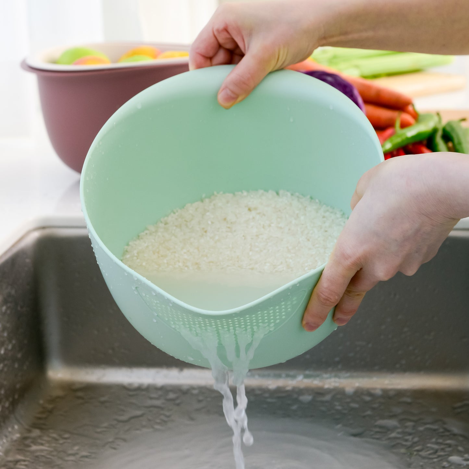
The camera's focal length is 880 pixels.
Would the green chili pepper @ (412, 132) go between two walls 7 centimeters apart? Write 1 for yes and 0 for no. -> 1
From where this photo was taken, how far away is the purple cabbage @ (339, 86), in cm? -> 105.7 centimeters.
